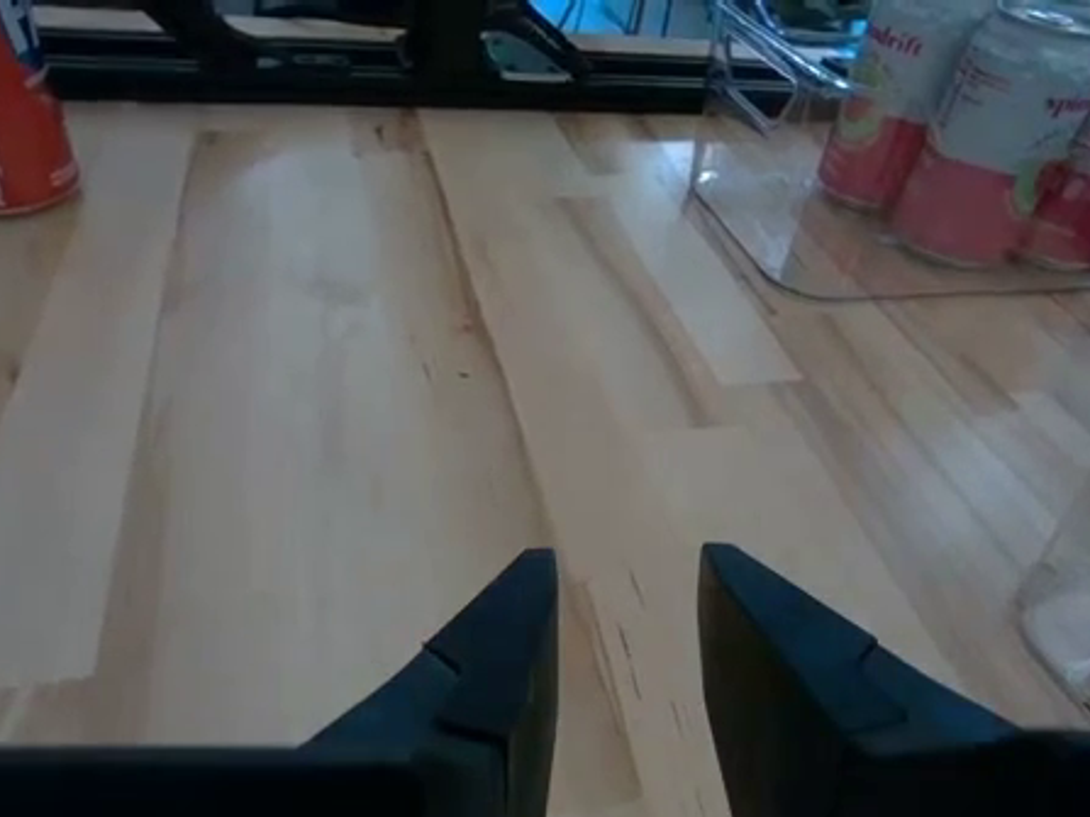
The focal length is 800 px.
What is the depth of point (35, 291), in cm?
34.1
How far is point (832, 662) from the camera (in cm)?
7.1
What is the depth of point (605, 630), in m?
0.246
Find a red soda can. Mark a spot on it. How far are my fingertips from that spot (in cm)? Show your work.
Where the fingertips would meet: at (612, 580), depth: about 10.9 cm
Red soda can: at (876, 110), depth: about 44.8 cm
Ahead = object depth - fingertip depth = 44.8 - 10.9 = 33.9 cm
Right of the fingertips: about 18.3 cm
Down from the fingertips: about -20.7 cm
Distance = sqrt(ahead^2 + right^2 + down^2) = sqrt(33.9^2 + 18.3^2 + (-20.7)^2) = 43.7 cm
